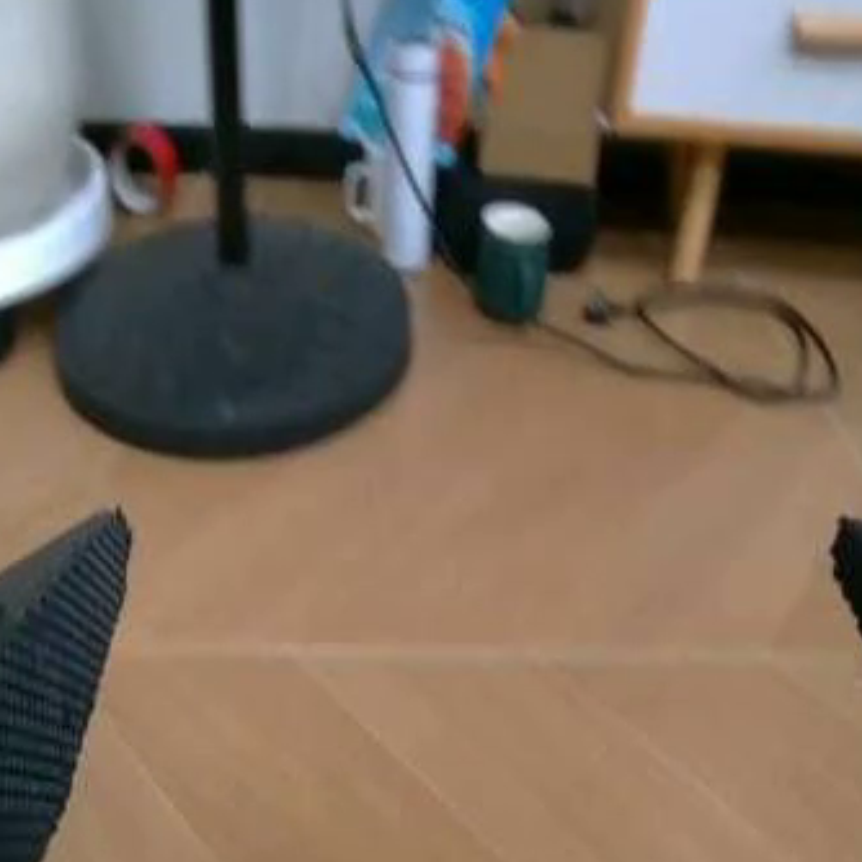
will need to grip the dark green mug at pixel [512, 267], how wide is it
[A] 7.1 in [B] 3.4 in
B
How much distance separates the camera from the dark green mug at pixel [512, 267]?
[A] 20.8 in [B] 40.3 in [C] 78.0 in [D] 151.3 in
B
